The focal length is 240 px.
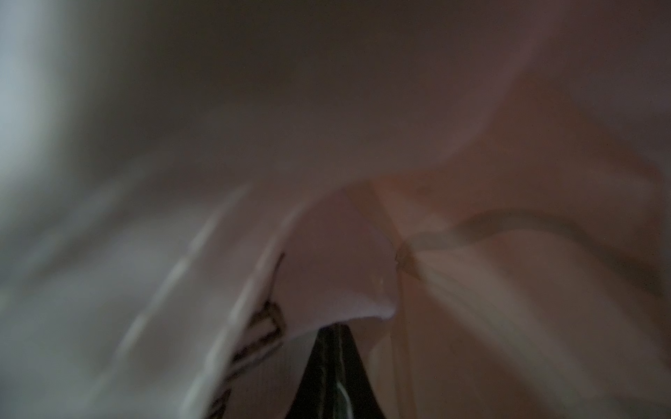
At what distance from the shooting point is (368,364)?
0.185 metres

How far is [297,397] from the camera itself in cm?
6.2

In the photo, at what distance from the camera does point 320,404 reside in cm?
6.1

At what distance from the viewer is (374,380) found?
0.180 metres

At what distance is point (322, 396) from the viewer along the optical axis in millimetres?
63

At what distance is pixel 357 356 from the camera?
77 millimetres
